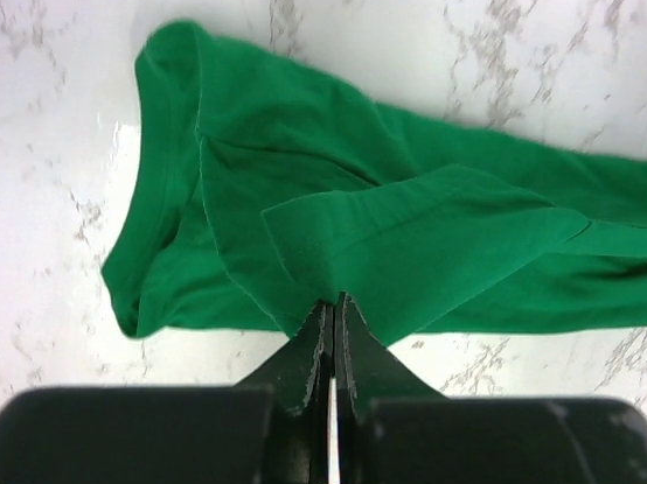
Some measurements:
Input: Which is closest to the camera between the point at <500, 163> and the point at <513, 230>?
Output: the point at <513, 230>
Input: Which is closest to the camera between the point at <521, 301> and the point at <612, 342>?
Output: the point at <521, 301>
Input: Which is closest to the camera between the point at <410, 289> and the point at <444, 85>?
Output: the point at <410, 289>
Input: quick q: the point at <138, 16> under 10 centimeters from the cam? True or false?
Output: false
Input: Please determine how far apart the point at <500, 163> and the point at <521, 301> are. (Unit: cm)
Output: 11.7 centimeters
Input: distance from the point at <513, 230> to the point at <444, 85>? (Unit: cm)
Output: 13.1 centimeters
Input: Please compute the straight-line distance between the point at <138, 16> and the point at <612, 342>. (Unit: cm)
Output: 48.7 centimeters
